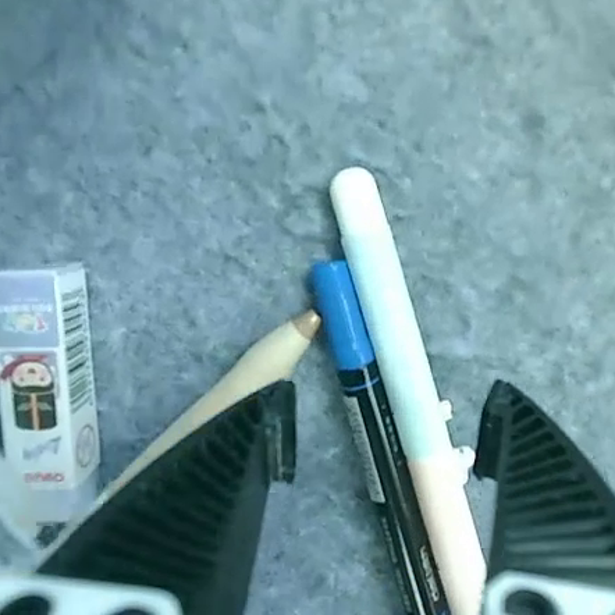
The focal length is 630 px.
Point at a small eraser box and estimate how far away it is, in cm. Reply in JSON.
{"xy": [42, 372], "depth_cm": 14.3}
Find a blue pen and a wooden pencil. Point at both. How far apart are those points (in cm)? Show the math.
Blue pen: at (342, 330), depth ≈ 15.1 cm
Wooden pencil: at (258, 366), depth ≈ 15.3 cm
Difference in the image plane ≈ 2.3 cm
Depth difference = 15.3 - 15.1 = 0.2 cm
Distance = sqrt(difference in the image plane^2 + depth difference^2) = sqrt(2.3^2 + 0.2^2) = 2.3 cm
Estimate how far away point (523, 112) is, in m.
0.153
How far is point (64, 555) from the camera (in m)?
0.080
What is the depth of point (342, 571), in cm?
16.8
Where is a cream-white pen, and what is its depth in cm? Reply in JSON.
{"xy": [384, 288], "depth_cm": 14.9}
